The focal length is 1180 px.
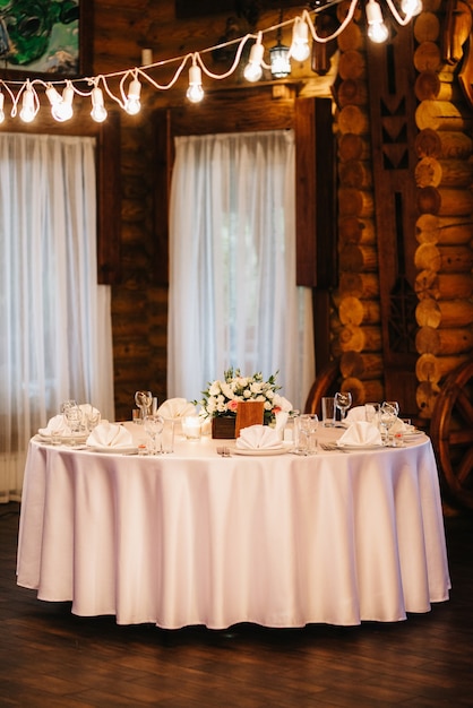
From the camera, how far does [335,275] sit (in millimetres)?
8016

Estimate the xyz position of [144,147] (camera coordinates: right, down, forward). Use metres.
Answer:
(-0.68, -1.52, 8.66)

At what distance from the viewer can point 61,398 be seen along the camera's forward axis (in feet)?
27.0

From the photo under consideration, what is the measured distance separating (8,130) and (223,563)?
14.3ft

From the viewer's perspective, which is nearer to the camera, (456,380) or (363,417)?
(363,417)

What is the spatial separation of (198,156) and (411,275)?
1.93 meters

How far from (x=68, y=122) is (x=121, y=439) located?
12.7 ft

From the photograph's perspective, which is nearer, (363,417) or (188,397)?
(363,417)

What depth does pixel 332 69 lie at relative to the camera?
7.95m

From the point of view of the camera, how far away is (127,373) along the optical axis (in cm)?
873

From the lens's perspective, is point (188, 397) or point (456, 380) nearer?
point (456, 380)

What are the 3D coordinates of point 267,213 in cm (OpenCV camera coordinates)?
(22, -98, 820)

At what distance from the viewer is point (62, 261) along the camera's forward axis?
27.0ft

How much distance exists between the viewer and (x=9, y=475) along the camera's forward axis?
812cm

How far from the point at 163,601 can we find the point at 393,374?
125 inches

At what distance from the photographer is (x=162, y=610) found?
467cm

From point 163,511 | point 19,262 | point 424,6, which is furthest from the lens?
point 19,262

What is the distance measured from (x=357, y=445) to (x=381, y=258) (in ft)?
9.06

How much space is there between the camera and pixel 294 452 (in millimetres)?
4797

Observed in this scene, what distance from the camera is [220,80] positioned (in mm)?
8312

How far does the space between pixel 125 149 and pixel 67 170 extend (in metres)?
0.56

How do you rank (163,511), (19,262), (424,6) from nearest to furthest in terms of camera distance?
(163,511) < (424,6) < (19,262)

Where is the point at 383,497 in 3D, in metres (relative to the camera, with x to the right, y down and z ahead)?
(0.60, 0.59, 4.81)
